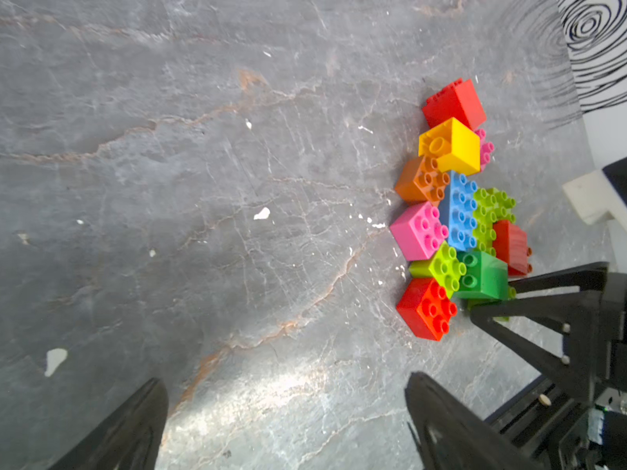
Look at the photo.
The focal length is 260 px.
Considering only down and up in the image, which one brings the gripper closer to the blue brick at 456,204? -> Up.
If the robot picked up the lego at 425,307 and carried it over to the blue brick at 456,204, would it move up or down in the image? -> Up.
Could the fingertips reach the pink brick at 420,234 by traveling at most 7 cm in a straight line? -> No.
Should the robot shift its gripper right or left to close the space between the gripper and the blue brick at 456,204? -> Right.
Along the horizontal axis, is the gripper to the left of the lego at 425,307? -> Yes.
